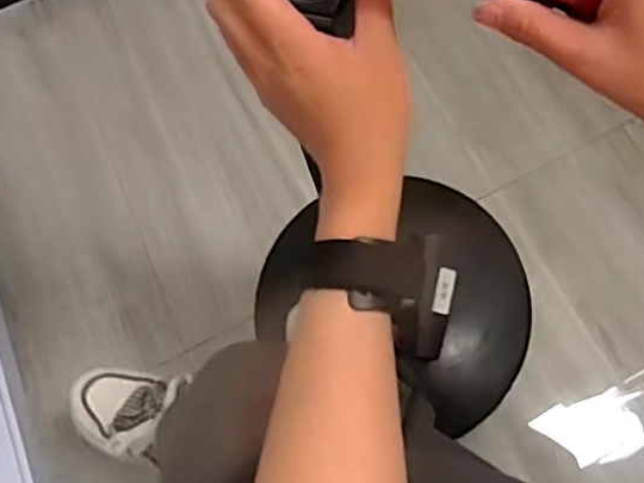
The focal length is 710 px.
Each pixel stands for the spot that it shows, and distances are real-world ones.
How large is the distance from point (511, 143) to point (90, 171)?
726 millimetres

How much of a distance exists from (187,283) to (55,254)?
23.3cm

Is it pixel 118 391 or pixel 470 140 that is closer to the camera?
pixel 118 391

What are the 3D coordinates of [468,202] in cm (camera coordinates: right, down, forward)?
(23.2, -6.5, 110.7)

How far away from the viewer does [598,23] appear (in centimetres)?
29.0

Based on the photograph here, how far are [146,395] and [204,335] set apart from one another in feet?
0.86

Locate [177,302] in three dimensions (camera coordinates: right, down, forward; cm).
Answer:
(-22.2, 8.8, 116.3)

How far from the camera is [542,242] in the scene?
1.11 m

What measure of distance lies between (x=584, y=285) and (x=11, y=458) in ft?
2.77

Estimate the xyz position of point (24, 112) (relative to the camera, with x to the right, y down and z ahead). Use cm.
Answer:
(-54.3, -24.4, 134.3)

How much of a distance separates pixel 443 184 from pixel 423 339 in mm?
769

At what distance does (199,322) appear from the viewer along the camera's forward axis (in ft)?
3.74

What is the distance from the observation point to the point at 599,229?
44.19 inches

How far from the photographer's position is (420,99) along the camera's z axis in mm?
1170

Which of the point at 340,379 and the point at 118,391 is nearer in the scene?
the point at 340,379

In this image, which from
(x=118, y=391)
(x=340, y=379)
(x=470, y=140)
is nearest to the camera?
(x=340, y=379)

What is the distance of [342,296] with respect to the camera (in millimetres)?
360

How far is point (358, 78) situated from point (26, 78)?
1194 millimetres

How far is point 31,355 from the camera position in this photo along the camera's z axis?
1.15 m

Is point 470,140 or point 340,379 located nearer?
point 340,379

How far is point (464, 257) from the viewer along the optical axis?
1.07 m

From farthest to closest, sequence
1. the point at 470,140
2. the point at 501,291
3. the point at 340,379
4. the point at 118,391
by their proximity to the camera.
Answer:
1. the point at 470,140
2. the point at 501,291
3. the point at 118,391
4. the point at 340,379

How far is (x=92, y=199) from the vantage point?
1249mm
